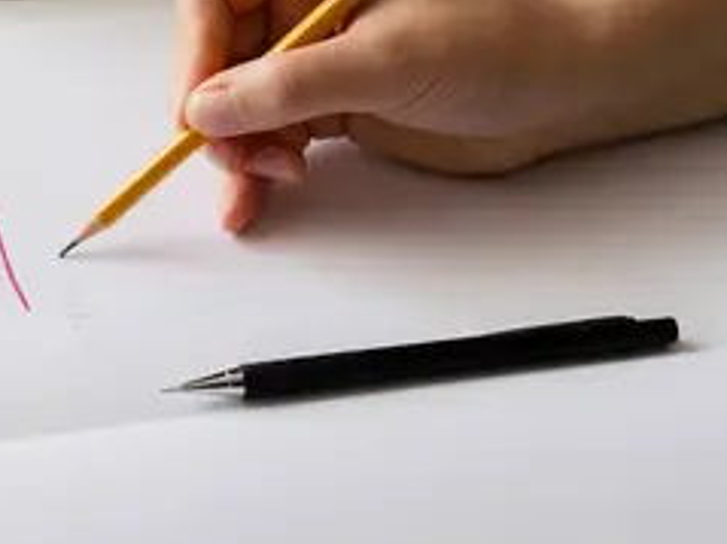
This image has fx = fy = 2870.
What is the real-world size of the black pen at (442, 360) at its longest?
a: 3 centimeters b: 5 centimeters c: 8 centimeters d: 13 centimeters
d: 13 centimeters
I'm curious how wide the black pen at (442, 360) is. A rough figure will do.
1 centimeter.
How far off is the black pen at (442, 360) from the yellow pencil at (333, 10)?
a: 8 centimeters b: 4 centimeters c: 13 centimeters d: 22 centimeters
c: 13 centimeters
